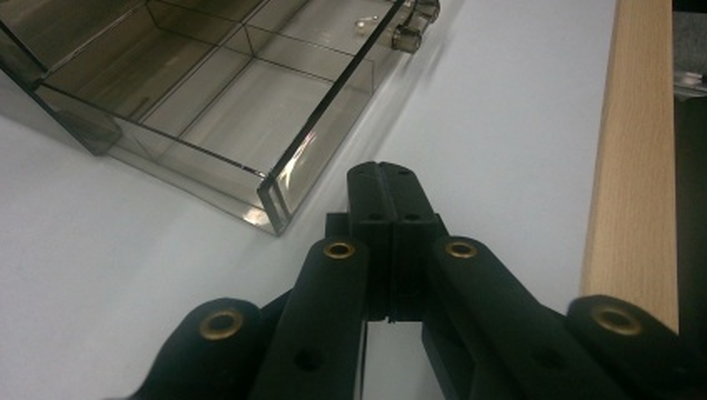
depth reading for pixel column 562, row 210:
12.9 cm
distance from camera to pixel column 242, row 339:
5.6 cm
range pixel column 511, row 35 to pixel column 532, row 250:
12.0 cm
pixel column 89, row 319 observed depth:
11.9 cm
